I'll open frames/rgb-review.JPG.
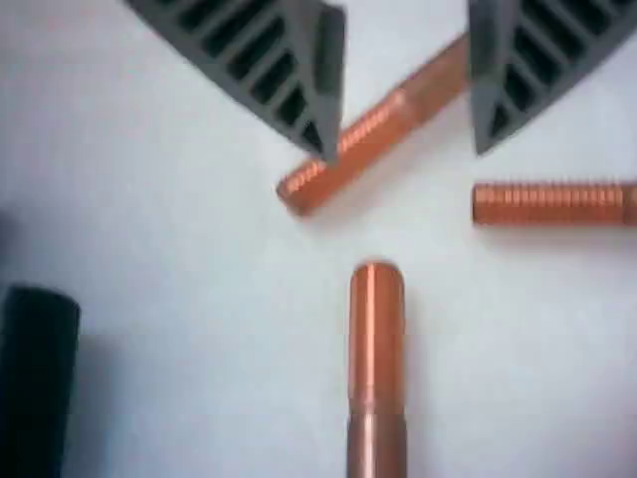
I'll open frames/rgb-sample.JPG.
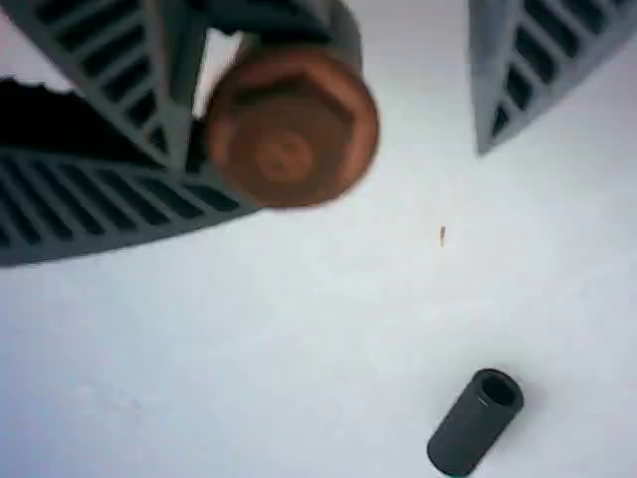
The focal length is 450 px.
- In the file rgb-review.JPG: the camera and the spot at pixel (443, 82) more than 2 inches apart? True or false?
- True
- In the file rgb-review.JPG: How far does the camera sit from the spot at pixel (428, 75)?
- 6.0 inches
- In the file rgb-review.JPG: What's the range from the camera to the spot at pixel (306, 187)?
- 6.8 inches
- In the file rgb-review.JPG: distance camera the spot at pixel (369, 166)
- 6.7 inches
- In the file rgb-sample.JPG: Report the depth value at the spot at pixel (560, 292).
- 12.4 inches
